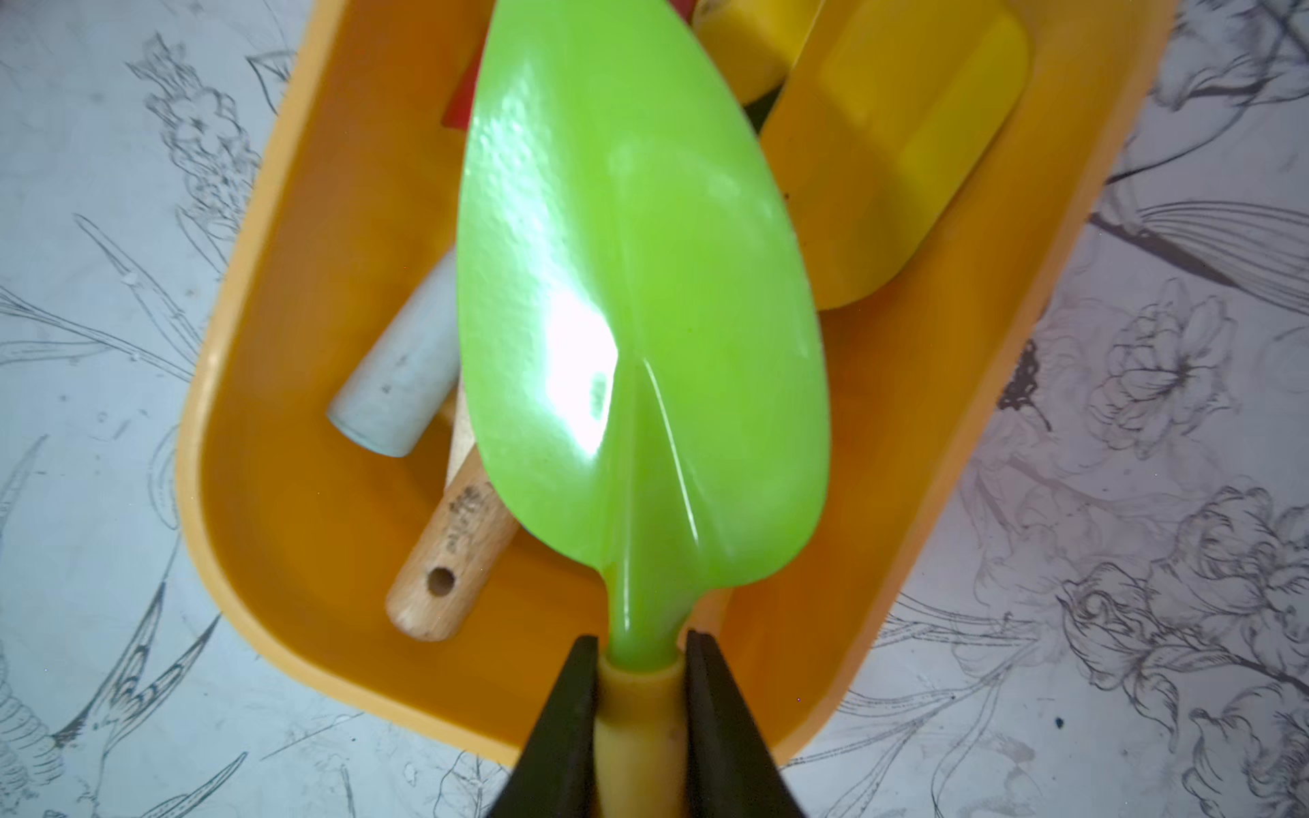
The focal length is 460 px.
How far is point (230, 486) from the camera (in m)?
0.108
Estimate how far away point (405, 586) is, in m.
0.117
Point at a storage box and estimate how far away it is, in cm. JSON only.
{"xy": [296, 537], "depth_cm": 12.1}
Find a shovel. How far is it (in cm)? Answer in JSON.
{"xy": [637, 282], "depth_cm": 7.3}
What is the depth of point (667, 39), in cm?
6.8
